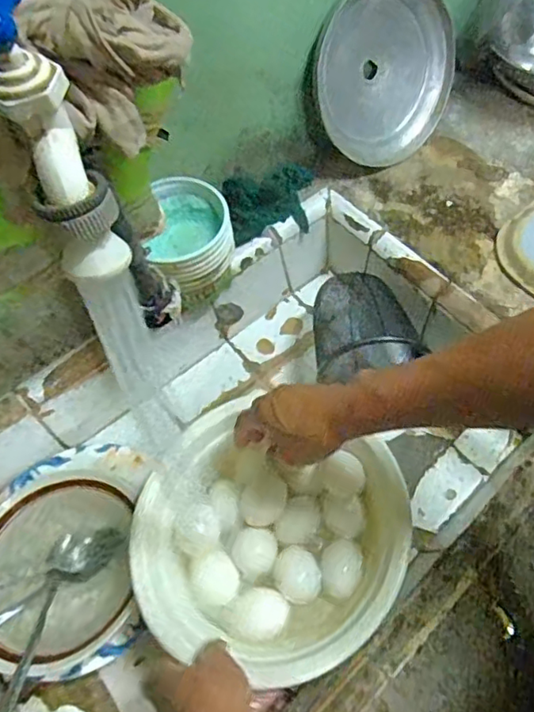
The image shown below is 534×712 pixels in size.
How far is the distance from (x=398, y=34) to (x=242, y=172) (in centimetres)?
27.2

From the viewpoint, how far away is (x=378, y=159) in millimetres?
759

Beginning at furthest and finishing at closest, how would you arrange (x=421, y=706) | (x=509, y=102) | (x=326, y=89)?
(x=509, y=102) → (x=326, y=89) → (x=421, y=706)

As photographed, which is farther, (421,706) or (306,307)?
(306,307)

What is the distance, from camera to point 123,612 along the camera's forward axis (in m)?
0.614

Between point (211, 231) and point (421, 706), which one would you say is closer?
point (421, 706)

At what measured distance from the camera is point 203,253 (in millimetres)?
621

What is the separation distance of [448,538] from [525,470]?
106mm

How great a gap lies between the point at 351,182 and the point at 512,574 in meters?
0.500

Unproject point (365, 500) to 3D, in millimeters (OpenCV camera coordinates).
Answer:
(103, 143, 604)

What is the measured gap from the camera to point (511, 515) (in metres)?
0.526

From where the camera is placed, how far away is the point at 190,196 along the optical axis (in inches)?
25.54

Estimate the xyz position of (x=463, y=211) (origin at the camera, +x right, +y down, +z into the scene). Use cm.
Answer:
(25.6, -19.0, 71.1)

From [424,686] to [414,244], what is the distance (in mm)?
453

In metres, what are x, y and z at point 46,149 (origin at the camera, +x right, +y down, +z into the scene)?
(-0.107, -0.104, 0.295)

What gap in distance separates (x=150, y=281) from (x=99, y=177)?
9.51 inches

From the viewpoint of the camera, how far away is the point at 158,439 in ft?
2.367

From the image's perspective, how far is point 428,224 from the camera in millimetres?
707

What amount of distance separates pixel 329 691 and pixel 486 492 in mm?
257

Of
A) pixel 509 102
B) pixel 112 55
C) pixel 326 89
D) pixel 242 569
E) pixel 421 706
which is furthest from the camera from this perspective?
pixel 509 102

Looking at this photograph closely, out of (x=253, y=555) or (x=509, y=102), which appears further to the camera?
(x=509, y=102)

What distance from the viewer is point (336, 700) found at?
1.595 feet

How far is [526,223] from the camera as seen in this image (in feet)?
2.195
